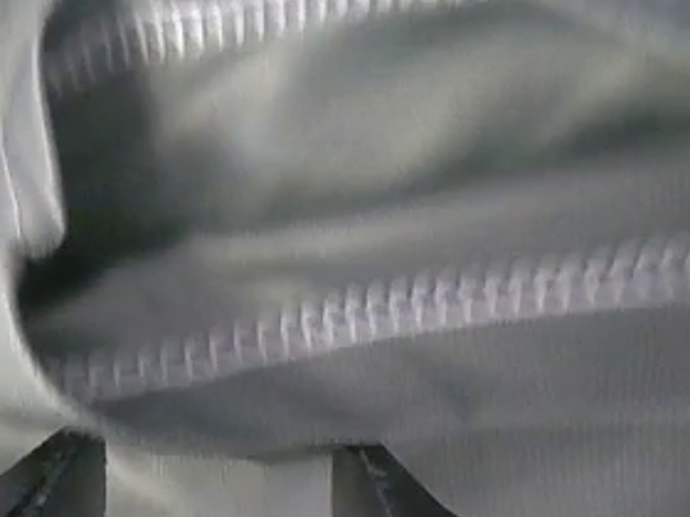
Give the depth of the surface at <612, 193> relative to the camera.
11.9 cm, roughly.
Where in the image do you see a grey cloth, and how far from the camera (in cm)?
<476, 156>, 12.4 cm
